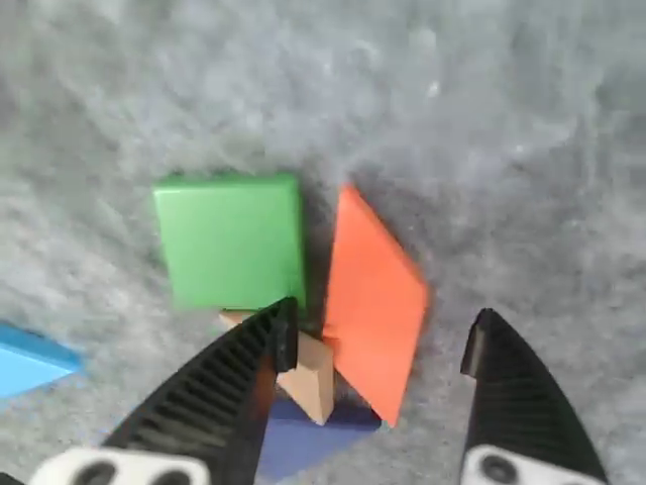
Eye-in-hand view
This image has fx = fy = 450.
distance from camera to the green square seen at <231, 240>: 4.7 inches.
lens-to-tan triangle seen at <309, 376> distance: 5.0 inches.
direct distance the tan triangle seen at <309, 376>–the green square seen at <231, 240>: 1.7 inches.
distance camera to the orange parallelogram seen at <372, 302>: 4.9 inches.
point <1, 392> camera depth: 5.9 inches.
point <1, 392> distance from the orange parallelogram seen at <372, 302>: 5.0 inches.
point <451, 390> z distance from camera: 5.8 inches.
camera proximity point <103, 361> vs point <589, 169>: Point <589, 169>.
